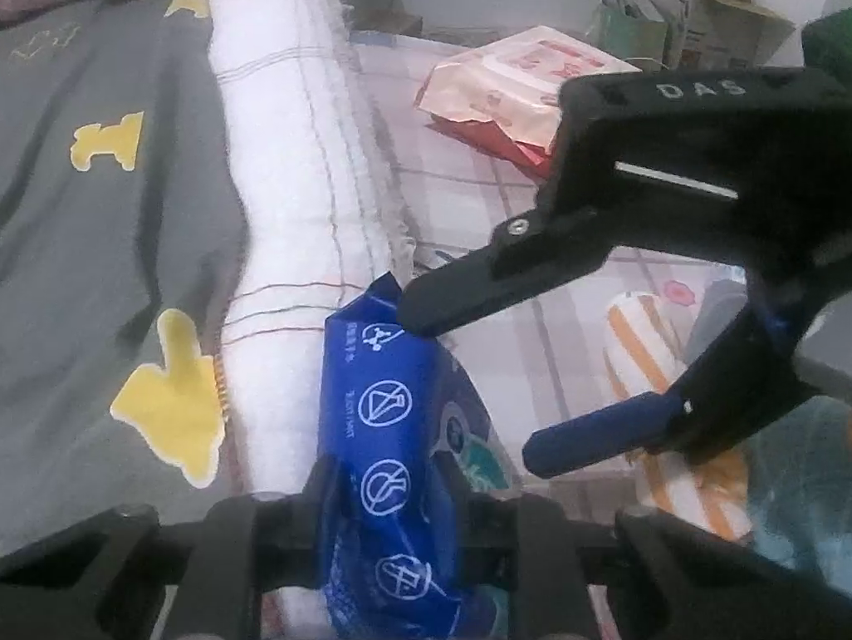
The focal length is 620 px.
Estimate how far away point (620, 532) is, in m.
0.09
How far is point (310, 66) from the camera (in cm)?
38.8
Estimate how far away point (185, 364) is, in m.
0.21
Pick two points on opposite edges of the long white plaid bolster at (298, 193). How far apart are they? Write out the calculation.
Real span ≈ 8.2 cm
Endpoints: (239, 196), (398, 189)
Span in pixels = √((398 - 239)² + (196 - 189)²) = 159 px
